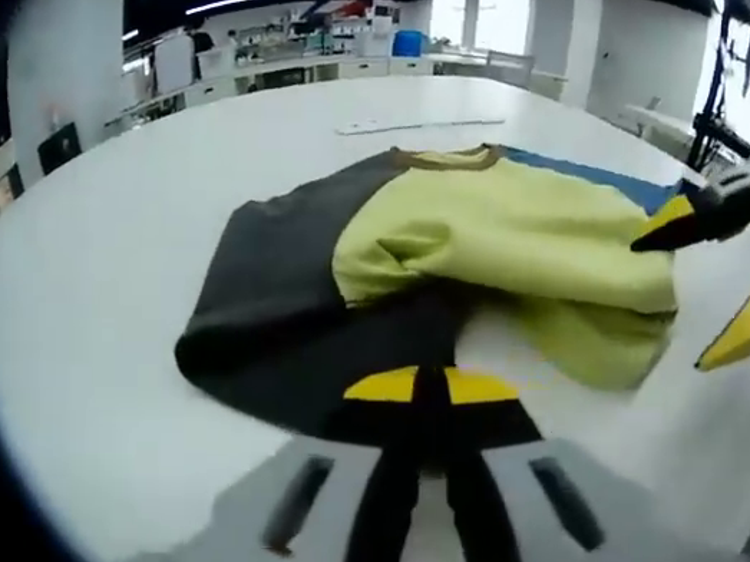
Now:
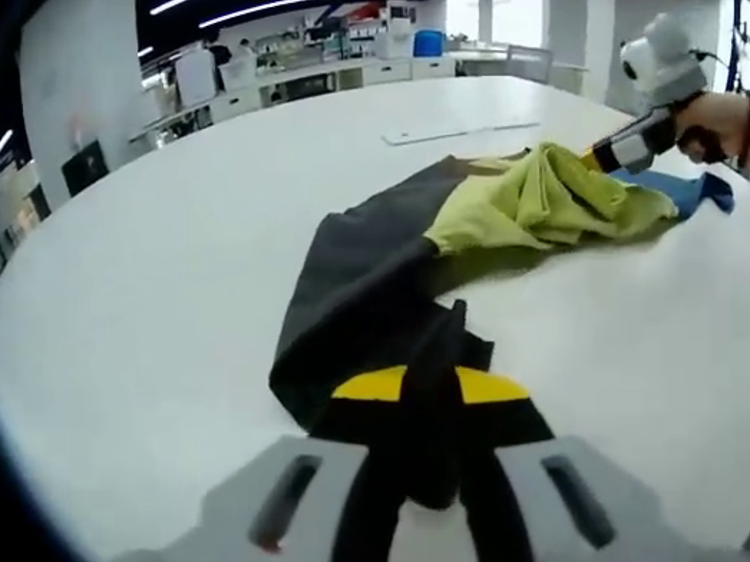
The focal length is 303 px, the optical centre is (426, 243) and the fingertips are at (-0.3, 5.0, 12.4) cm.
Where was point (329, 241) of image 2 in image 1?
[243, 231]
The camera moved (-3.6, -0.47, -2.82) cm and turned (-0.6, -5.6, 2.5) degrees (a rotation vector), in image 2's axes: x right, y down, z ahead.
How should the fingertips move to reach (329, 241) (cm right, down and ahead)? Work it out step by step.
Same point in image 1: (243, 231)
Lens distortion: too large to triangulate
Depth ≈ 23.7 cm
Right of the camera ≈ -7.9 cm
Down from the camera ≈ -0.2 cm
Offset = (right, down, depth) - fingertips = (-7.9, -0.2, 23.7) - (-0.3, 5.0, 12.4) = (-7.6, -5.2, 11.3) cm
Would the fingertips close on that exact spot? no
